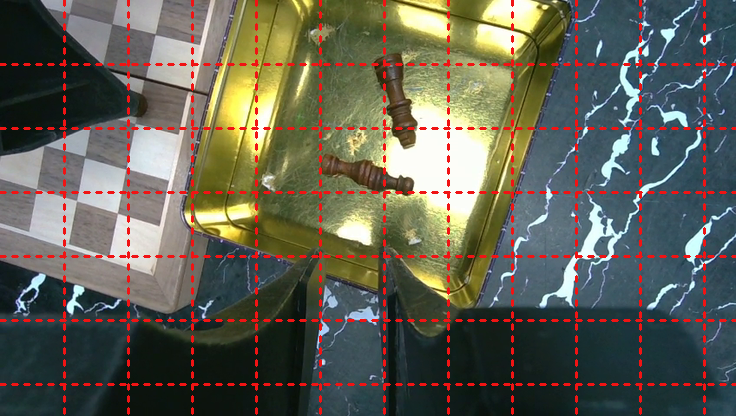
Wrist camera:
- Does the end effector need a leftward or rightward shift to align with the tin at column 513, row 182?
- right
